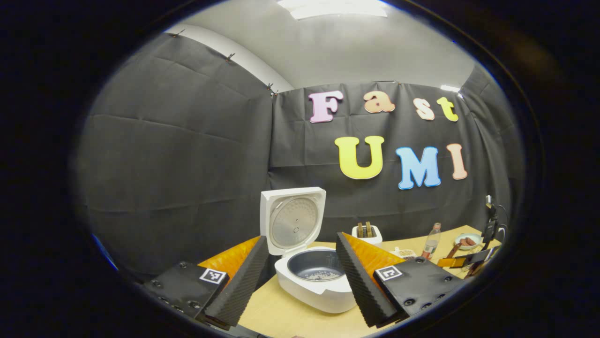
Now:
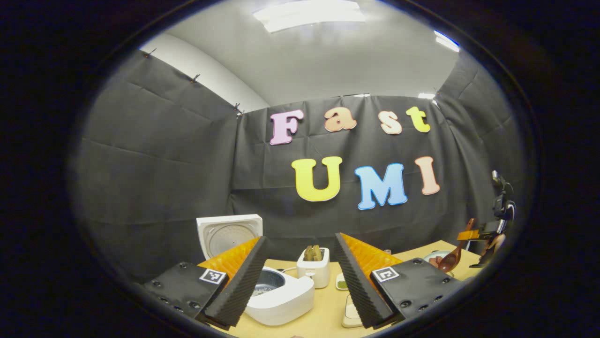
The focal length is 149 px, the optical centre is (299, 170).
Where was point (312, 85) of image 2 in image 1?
[340, 69]
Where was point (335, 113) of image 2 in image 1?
[374, 96]
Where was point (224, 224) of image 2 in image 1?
[291, 197]
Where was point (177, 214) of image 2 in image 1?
[213, 194]
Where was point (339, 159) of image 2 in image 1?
[381, 139]
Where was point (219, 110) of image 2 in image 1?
[254, 88]
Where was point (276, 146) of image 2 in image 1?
[316, 124]
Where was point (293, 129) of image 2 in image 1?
[334, 109]
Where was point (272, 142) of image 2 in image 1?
[312, 119]
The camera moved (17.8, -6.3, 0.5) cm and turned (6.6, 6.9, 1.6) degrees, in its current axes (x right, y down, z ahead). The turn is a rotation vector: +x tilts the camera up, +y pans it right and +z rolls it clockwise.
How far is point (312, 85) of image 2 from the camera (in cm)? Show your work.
Same point in image 1: (340, 69)
Lens distortion: too large to triangulate
Depth ≈ 245.1 cm
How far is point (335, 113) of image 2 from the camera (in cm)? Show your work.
Same point in image 1: (374, 96)
Lens distortion: too large to triangulate
Depth ≈ 111.3 cm
